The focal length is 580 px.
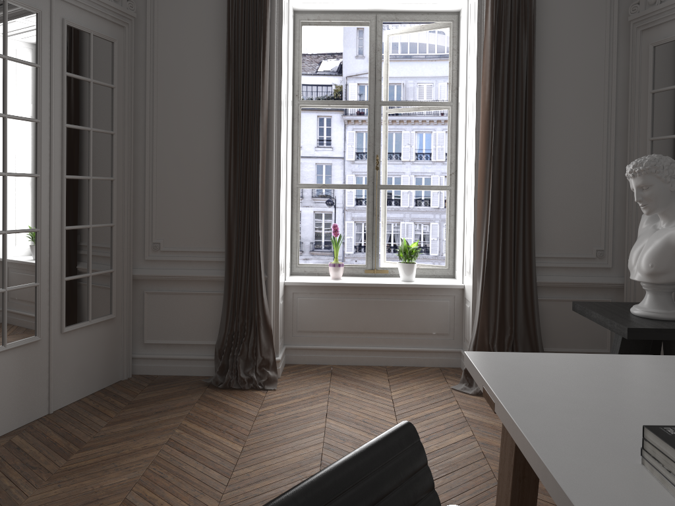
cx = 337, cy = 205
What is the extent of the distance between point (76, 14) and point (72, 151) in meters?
0.91

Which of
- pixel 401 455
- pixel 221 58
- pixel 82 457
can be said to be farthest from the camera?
pixel 221 58

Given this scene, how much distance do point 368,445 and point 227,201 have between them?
337cm

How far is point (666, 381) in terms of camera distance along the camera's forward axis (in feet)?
6.97

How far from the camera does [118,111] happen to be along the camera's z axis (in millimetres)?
4269

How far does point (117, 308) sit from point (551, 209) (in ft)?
11.0

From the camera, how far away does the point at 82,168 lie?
3.93m

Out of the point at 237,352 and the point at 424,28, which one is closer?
the point at 237,352

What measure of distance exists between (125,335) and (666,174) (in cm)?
378

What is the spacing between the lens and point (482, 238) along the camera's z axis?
14.2 ft

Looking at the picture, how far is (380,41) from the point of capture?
5088 millimetres

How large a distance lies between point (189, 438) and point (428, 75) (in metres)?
5.92

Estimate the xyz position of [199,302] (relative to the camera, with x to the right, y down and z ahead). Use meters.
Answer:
(-1.07, 0.75, 4.51)

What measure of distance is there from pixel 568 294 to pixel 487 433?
1.46 meters

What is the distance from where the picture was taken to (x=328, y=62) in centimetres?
796

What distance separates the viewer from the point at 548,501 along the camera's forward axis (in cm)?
271

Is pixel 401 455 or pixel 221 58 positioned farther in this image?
pixel 221 58

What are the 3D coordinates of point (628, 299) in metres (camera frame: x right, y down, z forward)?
(2.14, 0.69, 4.29)

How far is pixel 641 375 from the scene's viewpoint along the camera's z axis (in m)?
2.19

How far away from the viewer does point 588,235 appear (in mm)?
4428

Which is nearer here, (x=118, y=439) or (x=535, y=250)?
(x=118, y=439)

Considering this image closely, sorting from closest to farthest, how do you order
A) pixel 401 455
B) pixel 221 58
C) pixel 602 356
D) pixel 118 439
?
pixel 401 455 < pixel 602 356 < pixel 118 439 < pixel 221 58

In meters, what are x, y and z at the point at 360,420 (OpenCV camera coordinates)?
(0.14, 1.35, 3.66)
